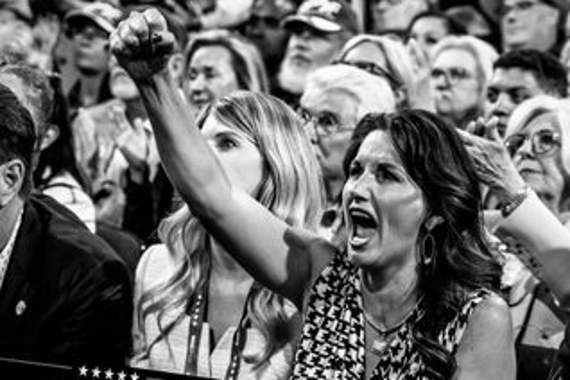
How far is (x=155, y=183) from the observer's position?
5.92 metres

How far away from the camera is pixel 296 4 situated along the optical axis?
26.0 ft

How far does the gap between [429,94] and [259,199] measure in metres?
2.56

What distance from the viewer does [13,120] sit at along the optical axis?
400cm

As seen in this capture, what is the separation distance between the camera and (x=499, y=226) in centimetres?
411

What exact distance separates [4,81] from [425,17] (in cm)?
313

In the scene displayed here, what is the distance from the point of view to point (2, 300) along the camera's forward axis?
153 inches

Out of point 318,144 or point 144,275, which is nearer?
point 144,275

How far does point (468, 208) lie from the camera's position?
10.9ft

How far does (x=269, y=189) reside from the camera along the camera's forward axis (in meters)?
4.09

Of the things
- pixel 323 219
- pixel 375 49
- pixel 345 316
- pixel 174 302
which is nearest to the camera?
pixel 345 316

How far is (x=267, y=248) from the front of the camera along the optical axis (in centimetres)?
335

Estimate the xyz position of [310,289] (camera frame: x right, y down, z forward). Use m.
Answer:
(0.06, 0.23, 3.39)

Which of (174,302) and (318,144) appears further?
(318,144)

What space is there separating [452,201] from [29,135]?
1333 millimetres

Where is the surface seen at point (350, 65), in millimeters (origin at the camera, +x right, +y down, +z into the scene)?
(255, -485, 5687)

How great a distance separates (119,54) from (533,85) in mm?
2986

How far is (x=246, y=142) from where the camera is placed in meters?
4.10

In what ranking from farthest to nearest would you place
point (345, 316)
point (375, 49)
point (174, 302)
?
point (375, 49)
point (174, 302)
point (345, 316)

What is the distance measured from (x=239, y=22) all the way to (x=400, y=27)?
86 centimetres

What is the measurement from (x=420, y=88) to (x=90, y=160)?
1.52 meters

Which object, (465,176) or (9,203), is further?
(9,203)

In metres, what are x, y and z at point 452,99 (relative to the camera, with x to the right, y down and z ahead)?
(0.74, -0.40, 6.41)
